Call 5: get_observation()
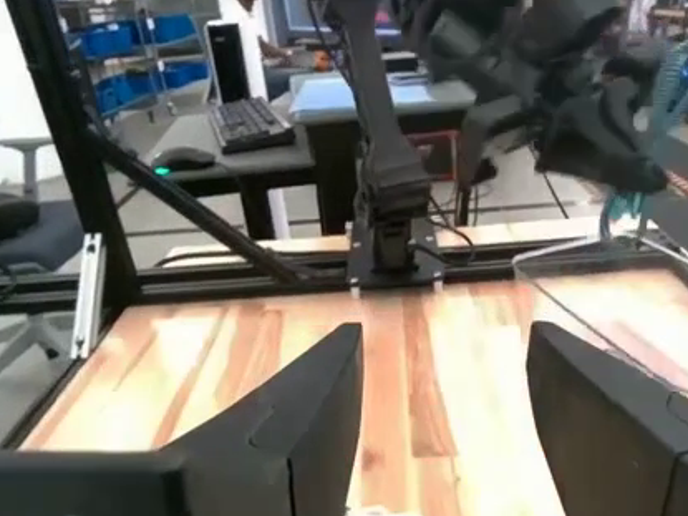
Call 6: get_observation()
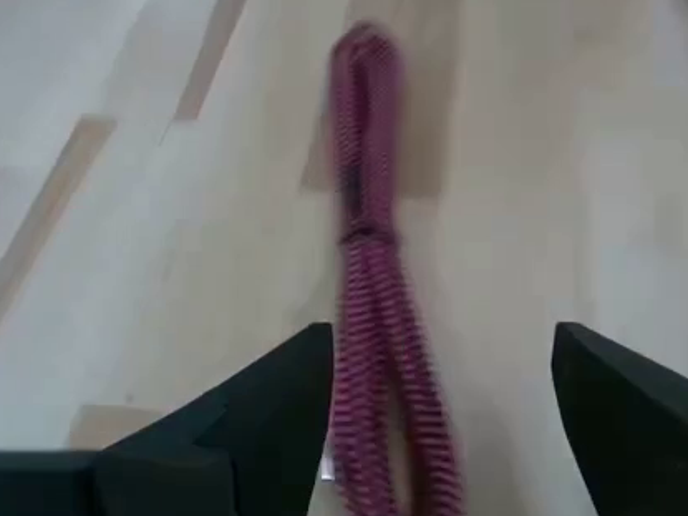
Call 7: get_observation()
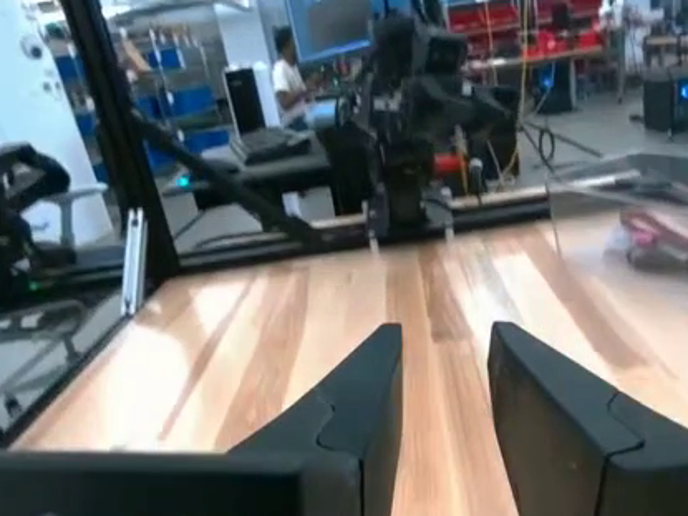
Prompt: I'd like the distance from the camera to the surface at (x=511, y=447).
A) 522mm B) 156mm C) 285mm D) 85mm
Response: D

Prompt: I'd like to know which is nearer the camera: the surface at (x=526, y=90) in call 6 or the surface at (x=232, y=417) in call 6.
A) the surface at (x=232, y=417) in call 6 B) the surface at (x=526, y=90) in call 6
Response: A

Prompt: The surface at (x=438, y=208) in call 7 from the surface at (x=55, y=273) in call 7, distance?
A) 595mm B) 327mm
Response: A

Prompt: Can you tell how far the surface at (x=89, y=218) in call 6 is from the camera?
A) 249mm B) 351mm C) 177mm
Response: C

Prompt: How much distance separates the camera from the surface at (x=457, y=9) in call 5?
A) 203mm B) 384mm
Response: B

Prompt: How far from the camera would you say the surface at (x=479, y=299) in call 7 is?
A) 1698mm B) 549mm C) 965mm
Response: B

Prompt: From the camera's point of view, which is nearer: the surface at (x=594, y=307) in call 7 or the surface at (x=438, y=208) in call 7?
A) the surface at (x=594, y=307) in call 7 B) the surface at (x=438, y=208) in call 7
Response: A

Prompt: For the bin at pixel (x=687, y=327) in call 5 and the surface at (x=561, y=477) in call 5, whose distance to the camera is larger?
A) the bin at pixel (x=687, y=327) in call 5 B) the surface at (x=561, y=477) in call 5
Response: A

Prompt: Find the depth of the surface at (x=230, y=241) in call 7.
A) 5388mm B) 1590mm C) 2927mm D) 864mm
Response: D

